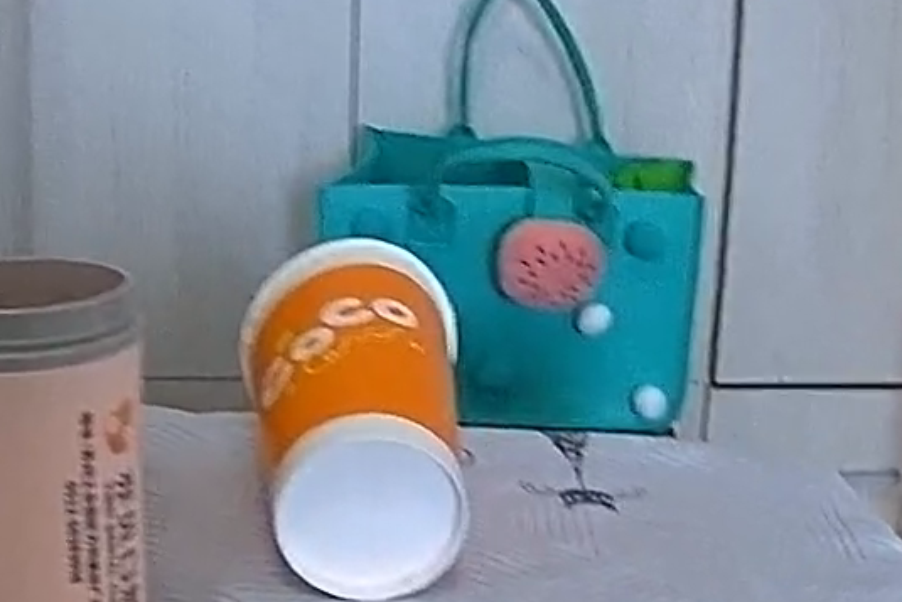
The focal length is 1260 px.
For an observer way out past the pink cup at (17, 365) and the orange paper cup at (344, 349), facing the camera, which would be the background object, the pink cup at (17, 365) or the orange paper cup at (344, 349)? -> The pink cup
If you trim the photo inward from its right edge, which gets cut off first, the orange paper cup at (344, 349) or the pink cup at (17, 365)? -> The orange paper cup
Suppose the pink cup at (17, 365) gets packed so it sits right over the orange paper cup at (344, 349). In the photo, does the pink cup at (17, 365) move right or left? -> Right
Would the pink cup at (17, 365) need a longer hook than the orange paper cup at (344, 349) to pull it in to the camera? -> No
